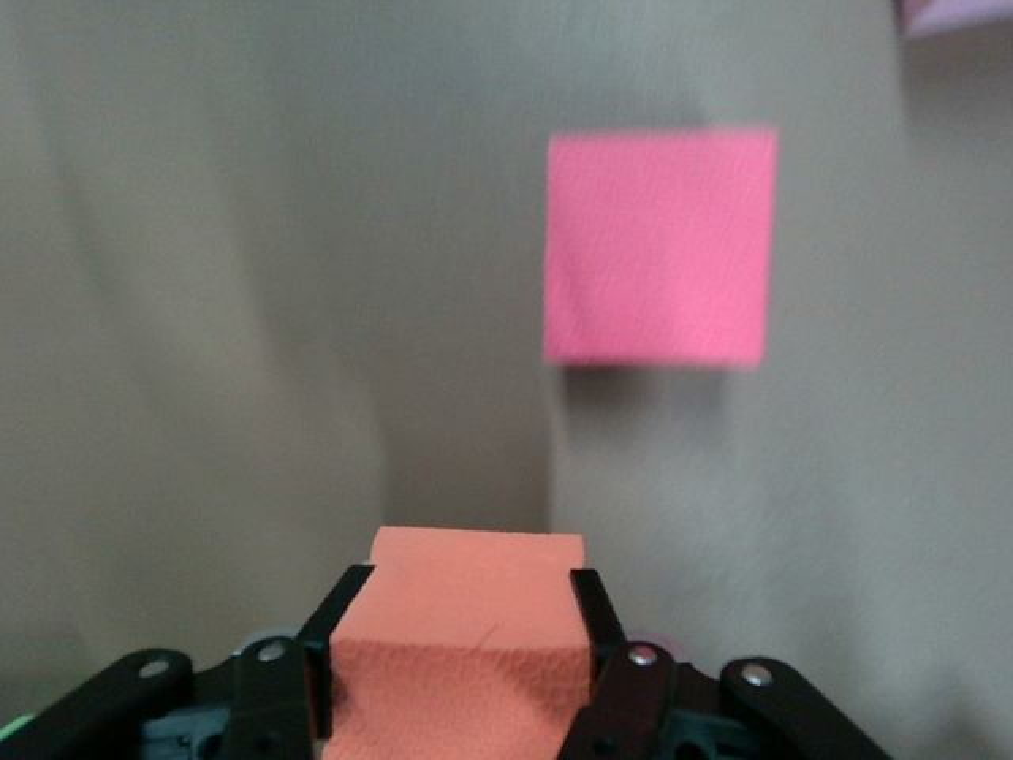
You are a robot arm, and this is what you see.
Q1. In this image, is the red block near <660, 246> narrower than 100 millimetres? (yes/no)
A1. yes

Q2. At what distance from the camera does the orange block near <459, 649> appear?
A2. 120 millimetres

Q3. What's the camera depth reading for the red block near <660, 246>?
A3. 163 millimetres

